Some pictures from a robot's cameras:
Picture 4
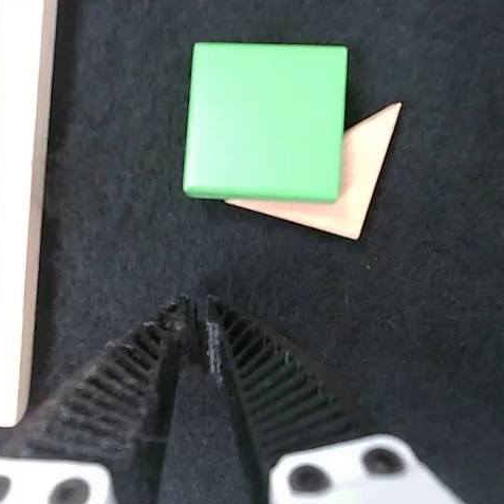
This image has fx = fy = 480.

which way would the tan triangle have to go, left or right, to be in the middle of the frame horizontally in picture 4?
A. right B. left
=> B
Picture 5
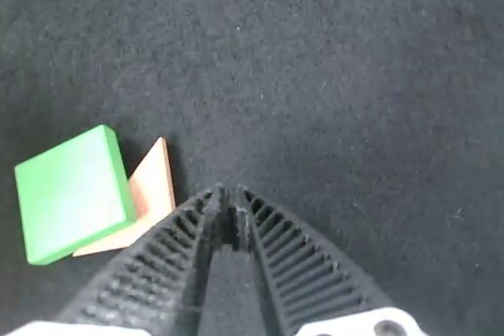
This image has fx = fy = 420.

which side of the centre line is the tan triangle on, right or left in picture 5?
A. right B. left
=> B
